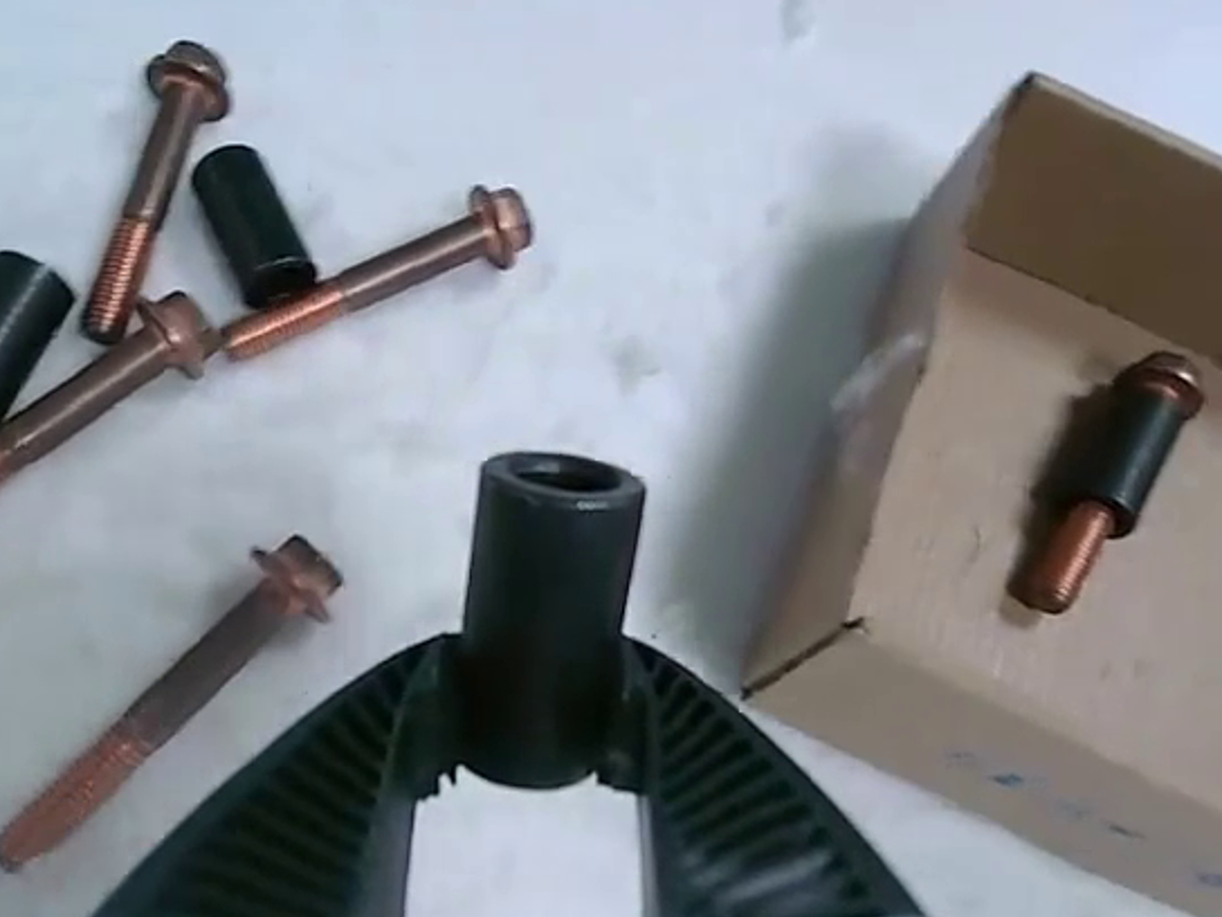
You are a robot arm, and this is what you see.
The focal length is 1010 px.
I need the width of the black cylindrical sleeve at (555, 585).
1.8 cm.
